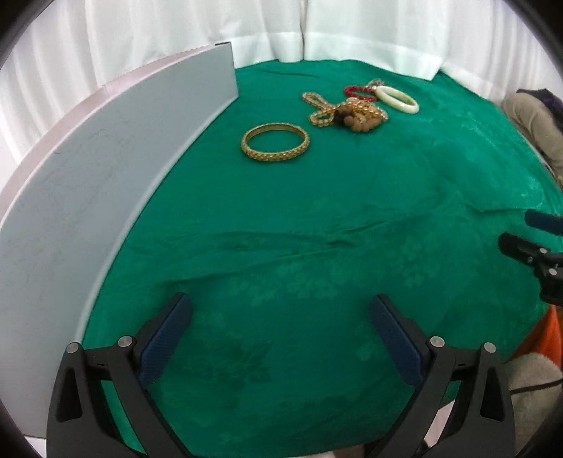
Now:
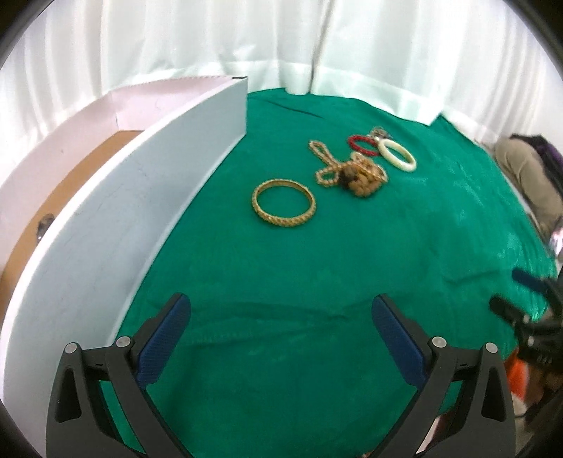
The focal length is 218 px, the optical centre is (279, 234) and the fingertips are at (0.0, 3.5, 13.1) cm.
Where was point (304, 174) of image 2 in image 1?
[297, 119]
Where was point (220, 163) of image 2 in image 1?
[211, 122]
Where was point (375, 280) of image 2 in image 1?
[383, 205]
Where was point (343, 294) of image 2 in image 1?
[344, 219]
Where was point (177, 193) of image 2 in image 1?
[165, 144]
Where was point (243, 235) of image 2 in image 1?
[231, 174]
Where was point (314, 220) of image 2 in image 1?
[308, 154]
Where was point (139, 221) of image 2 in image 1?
[123, 168]
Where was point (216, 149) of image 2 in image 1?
[206, 108]
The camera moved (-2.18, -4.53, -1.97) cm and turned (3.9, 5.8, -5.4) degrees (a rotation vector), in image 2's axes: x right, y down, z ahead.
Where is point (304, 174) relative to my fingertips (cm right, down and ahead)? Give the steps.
Match in image 1: (297, 119)
Lens distortion: too large to triangulate
Depth by eye ≈ 26.3 cm
Right of the camera ≈ 3.1 cm
Down from the camera ≈ -7.4 cm
From the fingertips = (right, down, depth) − fingertips = (3.1, -7.4, 26.3) − (0.0, 3.5, 13.1) = (3.1, -10.9, 13.2) cm
Between the fingers? no
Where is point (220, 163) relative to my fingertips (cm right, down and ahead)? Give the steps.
Match in image 1: (211, 122)
Lens distortion: too large to triangulate
Depth by eye ≈ 26.3 cm
Right of the camera ≈ -7.7 cm
Down from the camera ≈ -9.0 cm
From the fingertips = (right, down, depth) − fingertips = (-7.7, -9.0, 26.3) − (0.0, 3.5, 13.1) = (-7.7, -12.5, 13.2) cm
Between the fingers? no
